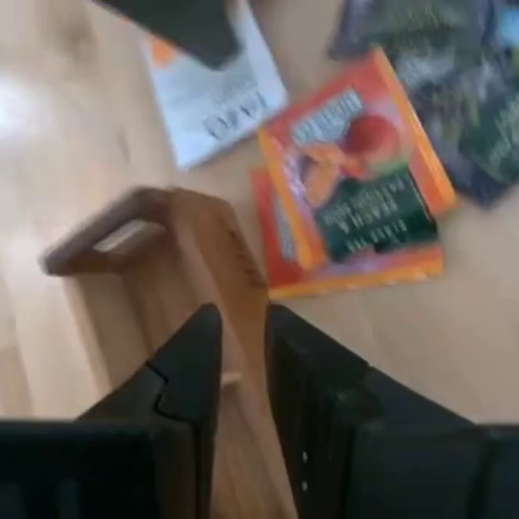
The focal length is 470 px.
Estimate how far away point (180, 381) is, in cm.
6.9
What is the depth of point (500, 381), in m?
0.168
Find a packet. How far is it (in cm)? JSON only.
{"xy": [359, 178], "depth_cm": 19.7}
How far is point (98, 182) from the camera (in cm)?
28.5
